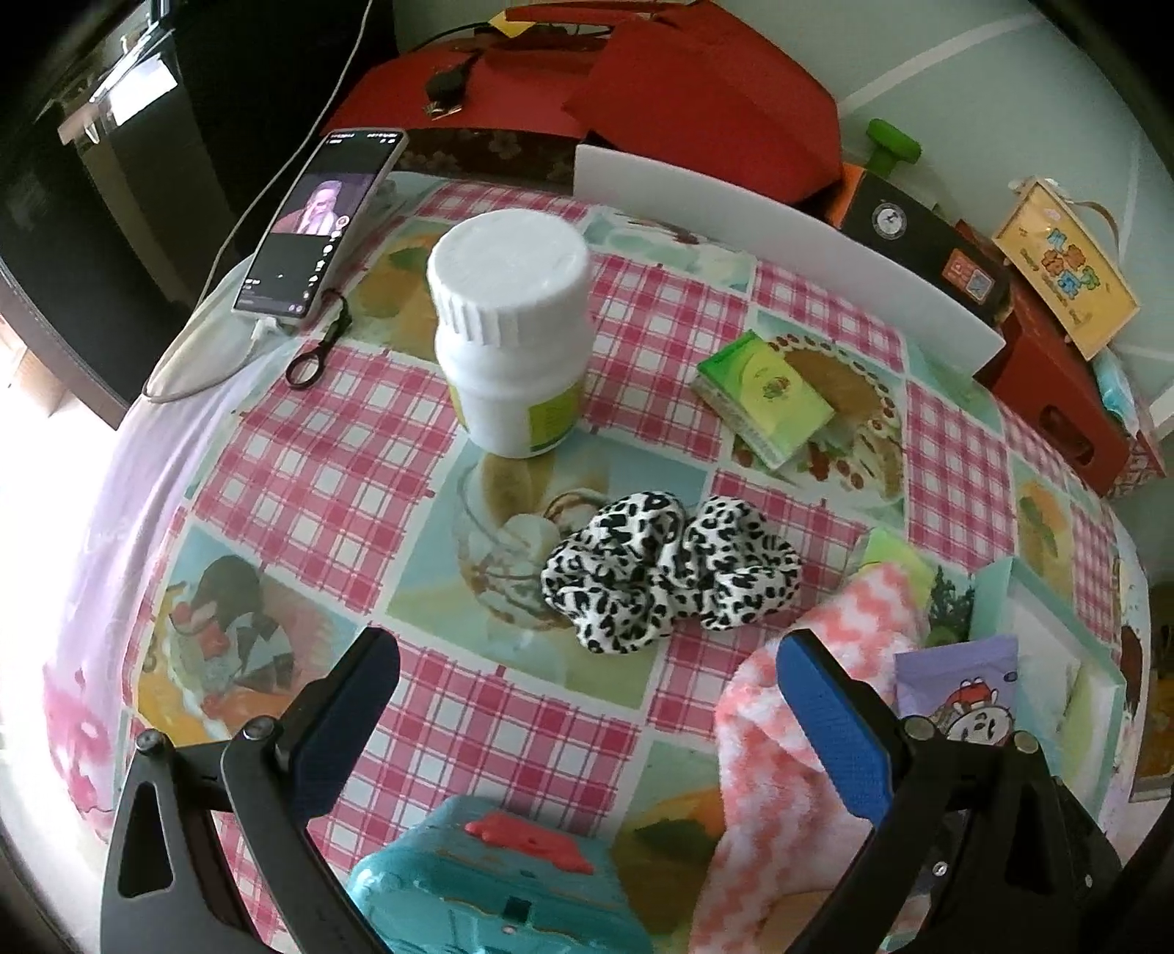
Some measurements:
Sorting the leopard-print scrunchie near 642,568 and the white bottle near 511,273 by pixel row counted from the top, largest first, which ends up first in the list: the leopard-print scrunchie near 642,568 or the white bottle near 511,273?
The leopard-print scrunchie.

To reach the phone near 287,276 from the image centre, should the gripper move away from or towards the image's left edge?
Towards.

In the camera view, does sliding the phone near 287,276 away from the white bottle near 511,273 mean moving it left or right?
Left.

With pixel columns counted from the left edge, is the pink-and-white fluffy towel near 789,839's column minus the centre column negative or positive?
Positive.

